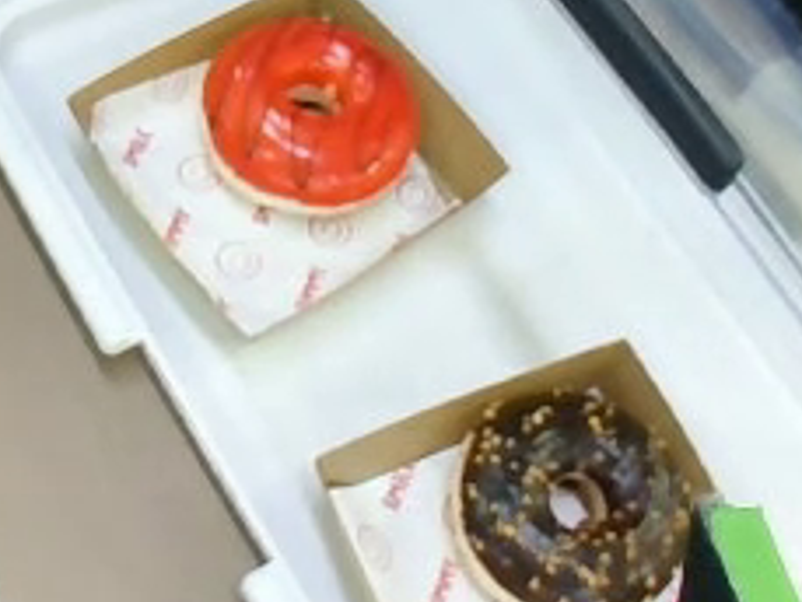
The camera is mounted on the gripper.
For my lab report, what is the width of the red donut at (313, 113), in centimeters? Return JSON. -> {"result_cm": 8.9}
